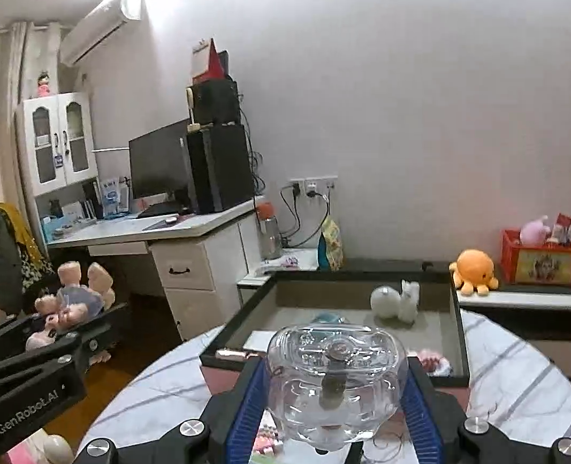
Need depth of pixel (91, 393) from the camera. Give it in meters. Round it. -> 1.40 meters
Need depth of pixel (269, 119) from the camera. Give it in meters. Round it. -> 1.52 meters
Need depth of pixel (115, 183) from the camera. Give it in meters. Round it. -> 2.11 meters
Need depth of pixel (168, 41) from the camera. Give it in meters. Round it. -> 1.64 meters
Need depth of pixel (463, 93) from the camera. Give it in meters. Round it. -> 1.12 meters
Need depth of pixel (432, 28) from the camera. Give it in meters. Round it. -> 1.09 meters
